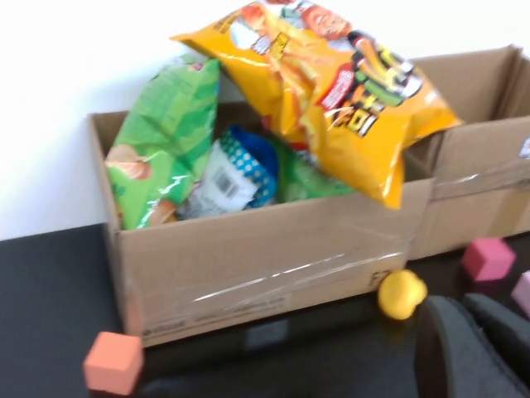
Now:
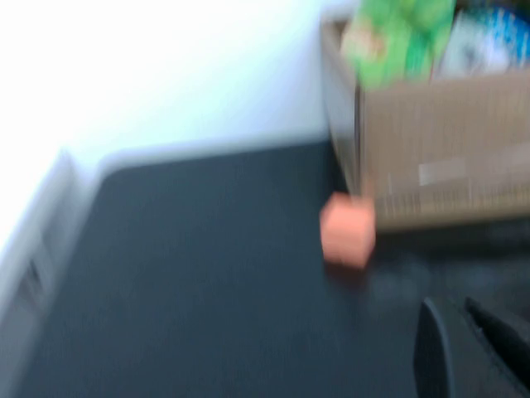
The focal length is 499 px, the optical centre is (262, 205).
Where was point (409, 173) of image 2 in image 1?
[172, 302]
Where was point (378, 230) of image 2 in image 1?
[146, 349]
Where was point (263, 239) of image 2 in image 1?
[27, 373]
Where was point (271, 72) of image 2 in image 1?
[35, 172]
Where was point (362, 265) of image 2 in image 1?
[130, 396]
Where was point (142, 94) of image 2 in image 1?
out of view
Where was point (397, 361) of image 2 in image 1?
out of view
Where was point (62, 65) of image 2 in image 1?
out of view
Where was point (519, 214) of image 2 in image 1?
[270, 318]
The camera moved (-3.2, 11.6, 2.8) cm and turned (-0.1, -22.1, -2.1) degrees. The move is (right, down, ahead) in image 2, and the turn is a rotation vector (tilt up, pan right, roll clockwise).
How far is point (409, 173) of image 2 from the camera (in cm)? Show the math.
In image 1: (172, 302)
Lens distortion: small
Corrected for the turn = (172, 302) rotated by (0.1, 22.1, 2.1) degrees = (363, 302)
Parallax in y = 302 - 173 = 129 px
Pixels from centre = 302 - 205 = 97 px
Depth = (focal length * move down - pixels from centre * move ahead) / parallax = (499 * 11.6 - 97 * 2.8) / 129 = (5788.4 - 271.6) / 129 = 5516.8 / 129 = 42.8 cm
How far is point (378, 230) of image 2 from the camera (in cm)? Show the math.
In image 1: (146, 349)
Lens distortion: small
Corrected for the turn = (146, 349) rotated by (0.1, 22.1, 2.1) degrees = (336, 345)
Parallax in y = 345 - 230 = 115 px
Pixels from centre = 345 - 205 = 140 px
Depth = (focal length * move down - pixels from centre * move ahead) / parallax = (499 * 11.6 - 140 * 2.8) / 115 = (5788.4 - 392) / 115 = 5396.4 / 115 = 46.9 cm
